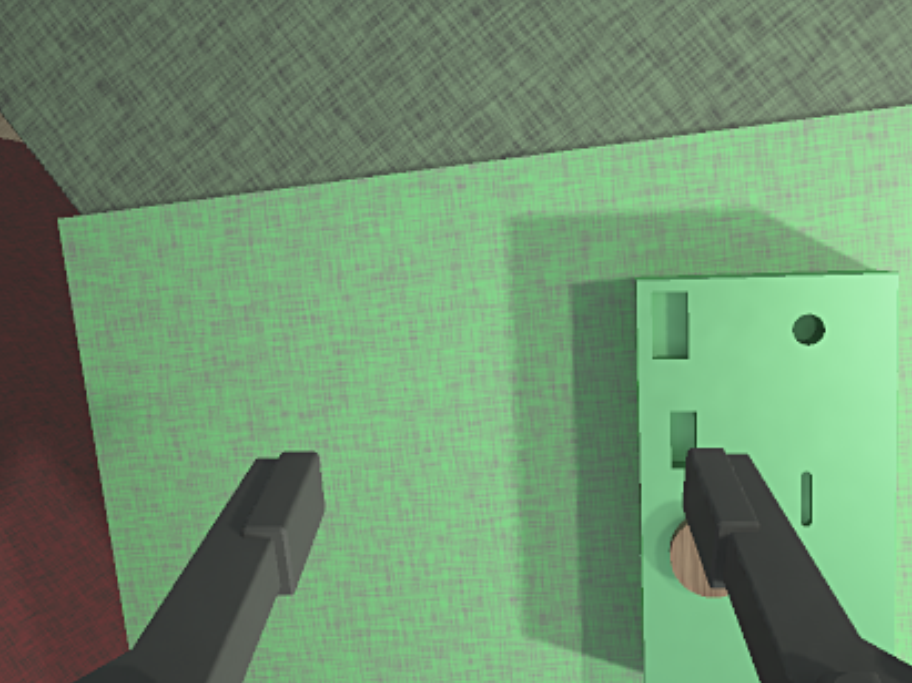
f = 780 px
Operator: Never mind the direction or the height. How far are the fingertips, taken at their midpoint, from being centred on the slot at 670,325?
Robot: 4cm
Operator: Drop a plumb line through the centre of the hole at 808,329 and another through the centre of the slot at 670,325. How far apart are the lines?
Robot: 5cm
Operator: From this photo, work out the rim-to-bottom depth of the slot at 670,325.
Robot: 1cm
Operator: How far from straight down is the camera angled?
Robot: 15 degrees
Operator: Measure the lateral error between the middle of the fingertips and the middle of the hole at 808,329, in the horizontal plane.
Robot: 9cm
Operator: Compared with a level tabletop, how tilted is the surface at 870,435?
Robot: 0 degrees
